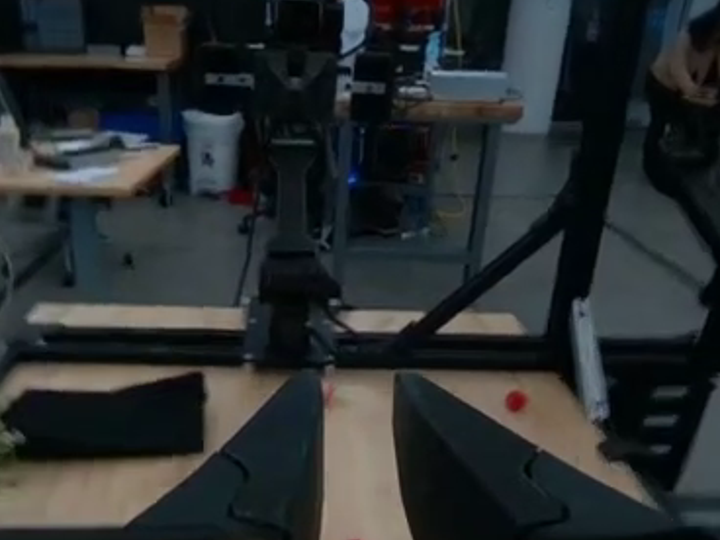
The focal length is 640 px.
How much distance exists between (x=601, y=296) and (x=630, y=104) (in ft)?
9.094

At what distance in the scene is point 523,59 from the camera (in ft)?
17.015

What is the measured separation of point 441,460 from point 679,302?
12.073 feet

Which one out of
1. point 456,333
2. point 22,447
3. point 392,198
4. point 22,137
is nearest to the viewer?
point 22,447

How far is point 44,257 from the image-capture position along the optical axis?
3.317 m

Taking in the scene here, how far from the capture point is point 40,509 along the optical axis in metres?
0.552

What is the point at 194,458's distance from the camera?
2.109 feet

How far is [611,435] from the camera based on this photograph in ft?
2.446

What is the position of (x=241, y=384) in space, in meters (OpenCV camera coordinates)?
(-0.151, 0.145, 0.789)

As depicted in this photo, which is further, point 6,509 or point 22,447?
point 22,447

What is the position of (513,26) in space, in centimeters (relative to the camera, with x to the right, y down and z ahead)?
(116.9, -187.4, 508.7)

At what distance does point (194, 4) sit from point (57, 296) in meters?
2.593

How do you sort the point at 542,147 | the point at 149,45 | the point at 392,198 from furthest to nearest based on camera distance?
1. the point at 542,147
2. the point at 149,45
3. the point at 392,198

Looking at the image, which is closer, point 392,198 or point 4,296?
point 4,296

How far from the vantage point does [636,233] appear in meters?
4.449

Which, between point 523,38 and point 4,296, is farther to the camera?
point 523,38

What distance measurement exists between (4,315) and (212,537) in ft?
10.101

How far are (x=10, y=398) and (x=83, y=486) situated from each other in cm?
19.8

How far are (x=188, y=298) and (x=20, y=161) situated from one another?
44.17 inches

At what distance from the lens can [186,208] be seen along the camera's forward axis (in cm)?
448.5

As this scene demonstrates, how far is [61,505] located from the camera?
560 millimetres

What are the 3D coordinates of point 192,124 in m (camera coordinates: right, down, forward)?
(-1.231, -1.065, 4.595)

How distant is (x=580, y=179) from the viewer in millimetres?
776
